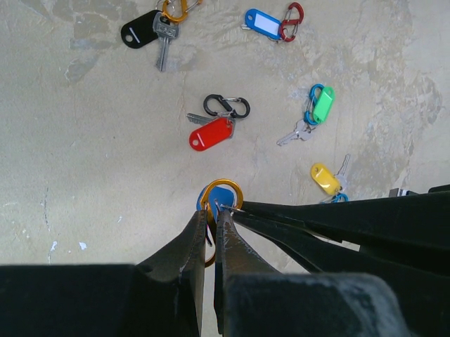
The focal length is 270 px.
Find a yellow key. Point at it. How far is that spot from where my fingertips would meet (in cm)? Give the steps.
Where the fingertips would meet: pixel (213, 216), depth ~ 14.8 cm
Yellow key: pixel (320, 173), depth ~ 34.3 cm
Ahead = object depth - fingertip depth = 34.3 - 14.8 = 19.5 cm
Right of the fingertips ~ 12.4 cm
Down from the fingertips ~ -2.1 cm
Total distance = sqrt(ahead**2 + right**2 + down**2) = sqrt(19.5**2 + 12.4**2 + (-2.1)**2) = 23.2 cm
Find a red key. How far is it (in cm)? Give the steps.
Location: (216, 131)
Edges: (190, 145), (232, 122)
Apparent span = sqrt((232 - 190)**2 + (145 - 122)**2) = 48 px
Real span ~ 5.0 cm
Distance = focal length * real span / apparent span = 270 * 5.0 / 48 = 28.1 cm
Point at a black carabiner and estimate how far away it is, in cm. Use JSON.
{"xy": [222, 101], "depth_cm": 28.1}
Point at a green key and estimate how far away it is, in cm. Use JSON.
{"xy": [324, 104], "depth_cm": 33.1}
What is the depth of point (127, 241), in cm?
25.4
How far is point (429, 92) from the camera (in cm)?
43.1
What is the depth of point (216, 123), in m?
0.279
